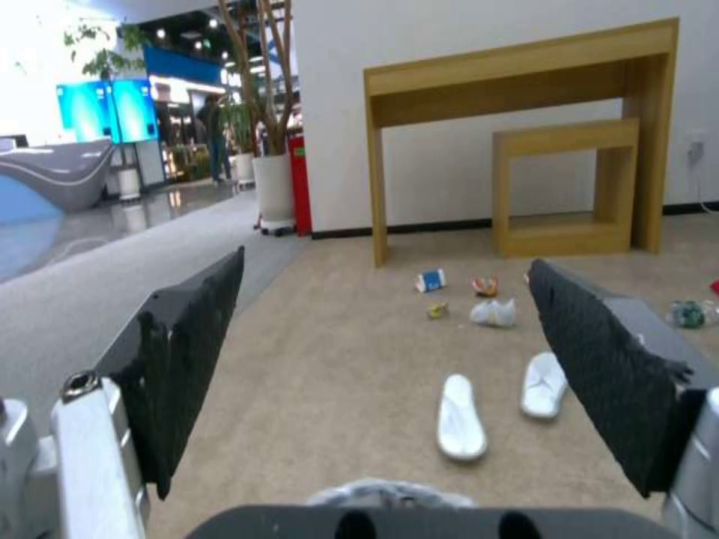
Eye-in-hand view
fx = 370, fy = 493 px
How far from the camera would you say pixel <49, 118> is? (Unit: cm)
approximately 550.0 cm
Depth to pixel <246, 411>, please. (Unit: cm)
approximately 92.6 cm
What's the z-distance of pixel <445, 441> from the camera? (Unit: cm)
approximately 72.3 cm
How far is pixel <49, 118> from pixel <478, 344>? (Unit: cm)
approximately 700.0 cm
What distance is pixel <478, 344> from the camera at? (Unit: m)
approximately 1.054 m
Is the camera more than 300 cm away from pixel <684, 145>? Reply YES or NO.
NO
